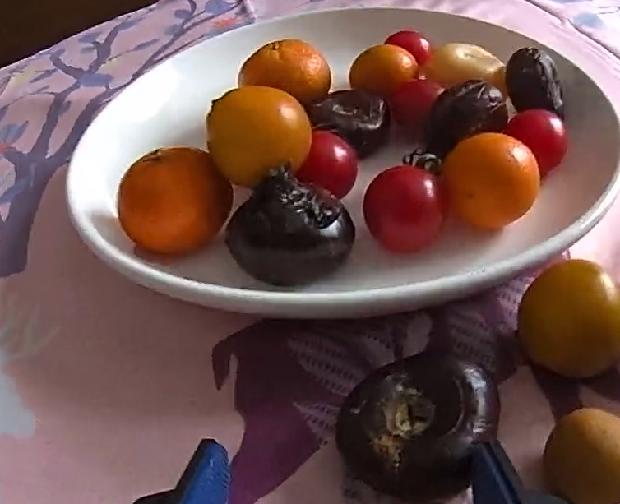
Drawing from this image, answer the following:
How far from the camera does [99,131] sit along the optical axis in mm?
240

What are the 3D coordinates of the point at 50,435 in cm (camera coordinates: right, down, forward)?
(-9.4, 6.1, 15.5)

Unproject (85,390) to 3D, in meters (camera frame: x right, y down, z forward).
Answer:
(-0.083, 0.048, 0.167)

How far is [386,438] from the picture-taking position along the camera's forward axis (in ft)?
0.401

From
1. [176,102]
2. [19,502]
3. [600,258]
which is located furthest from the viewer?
[176,102]

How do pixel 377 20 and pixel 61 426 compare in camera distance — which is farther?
pixel 377 20

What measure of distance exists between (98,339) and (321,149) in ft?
0.373

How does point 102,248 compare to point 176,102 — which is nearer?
point 102,248

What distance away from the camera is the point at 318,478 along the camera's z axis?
0.134 metres

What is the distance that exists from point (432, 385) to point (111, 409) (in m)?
0.109

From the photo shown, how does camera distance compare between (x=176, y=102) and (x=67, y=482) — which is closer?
(x=67, y=482)

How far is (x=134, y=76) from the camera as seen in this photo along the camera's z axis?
384 millimetres

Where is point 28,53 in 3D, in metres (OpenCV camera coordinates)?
(-0.632, -0.465, 0.954)

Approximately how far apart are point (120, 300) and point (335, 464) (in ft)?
0.370

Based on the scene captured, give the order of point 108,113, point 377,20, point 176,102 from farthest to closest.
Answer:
point 377,20
point 176,102
point 108,113

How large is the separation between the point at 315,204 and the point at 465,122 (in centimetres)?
6.9

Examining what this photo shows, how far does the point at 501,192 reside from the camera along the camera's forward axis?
167 millimetres

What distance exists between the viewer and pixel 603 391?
139mm

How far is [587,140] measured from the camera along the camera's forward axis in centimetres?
19.9

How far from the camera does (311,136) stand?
187 mm

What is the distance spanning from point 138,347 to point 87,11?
1.070 m

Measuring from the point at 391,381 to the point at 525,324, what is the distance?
46mm

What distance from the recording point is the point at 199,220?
0.597ft
